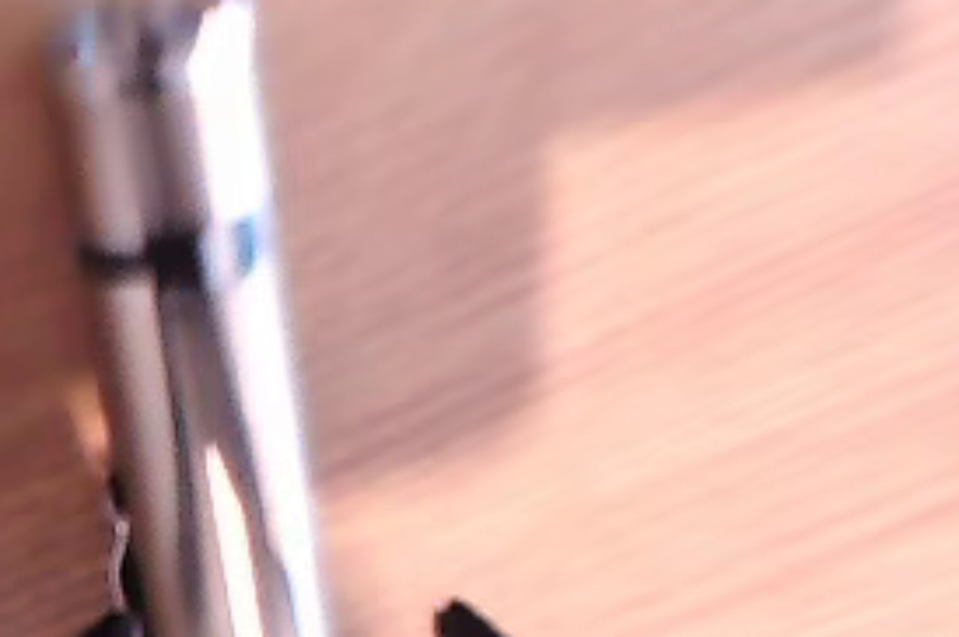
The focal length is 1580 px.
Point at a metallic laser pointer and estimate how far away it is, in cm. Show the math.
Location: (218, 561)
Endpoints: (116, 563), (318, 537)
Size in the image = √((318 - 116)² + (563 - 537)²) = 204 px
Real size ≈ 2.1 cm
Depth = focal length · real size / size in the image = 1580 · 2.1 / 204 = 16.3 cm
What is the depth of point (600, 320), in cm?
17.1
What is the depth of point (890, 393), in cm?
18.5
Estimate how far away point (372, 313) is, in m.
0.164
